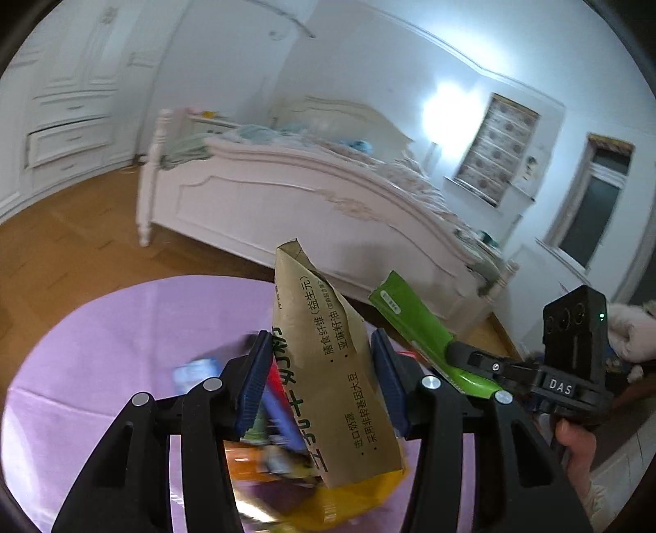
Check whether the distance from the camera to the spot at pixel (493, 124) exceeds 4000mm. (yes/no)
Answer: No
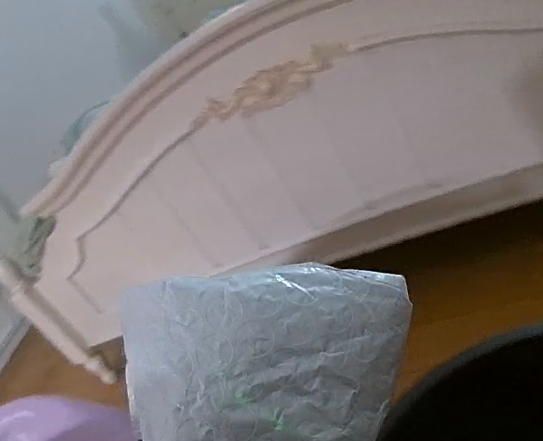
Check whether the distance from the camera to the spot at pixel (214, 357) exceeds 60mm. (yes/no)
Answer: Yes
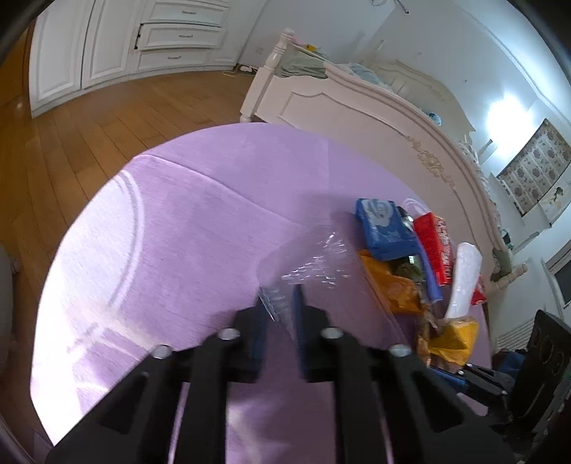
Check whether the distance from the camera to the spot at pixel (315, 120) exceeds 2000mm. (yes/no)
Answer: No
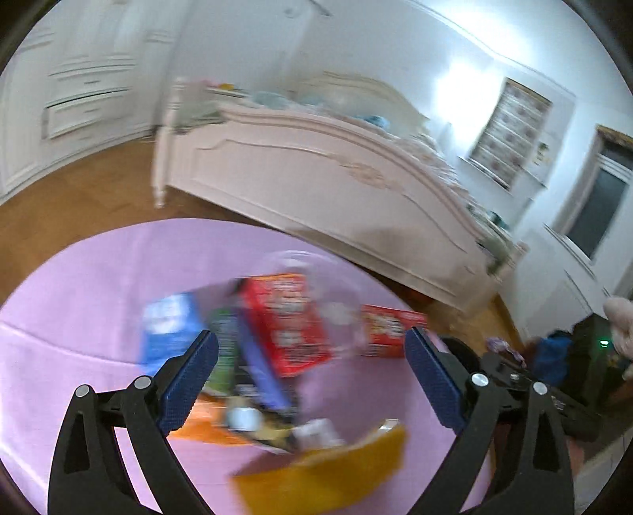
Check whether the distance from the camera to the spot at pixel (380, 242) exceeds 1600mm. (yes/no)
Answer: No
